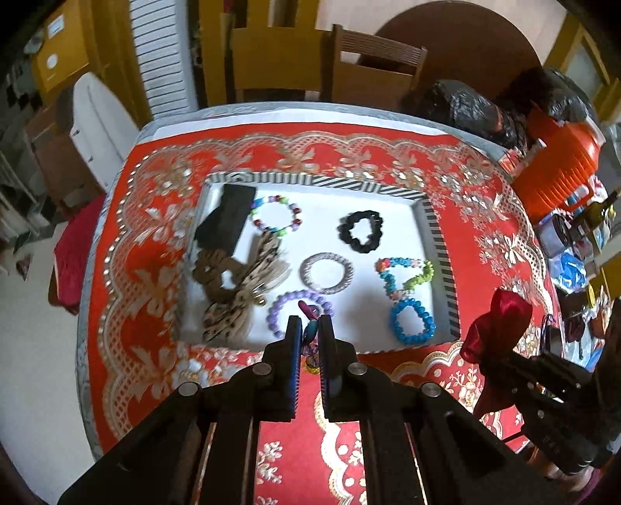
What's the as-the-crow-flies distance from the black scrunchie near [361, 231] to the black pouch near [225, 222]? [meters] Around 0.182 meters
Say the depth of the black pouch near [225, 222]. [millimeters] Around 267 millimeters
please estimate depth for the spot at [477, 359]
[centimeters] Around 13.7 centimeters
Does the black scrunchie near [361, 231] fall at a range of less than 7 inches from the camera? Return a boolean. False
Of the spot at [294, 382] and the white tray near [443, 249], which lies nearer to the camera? The spot at [294, 382]
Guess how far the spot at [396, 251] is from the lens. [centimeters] Around 32.2 centimeters
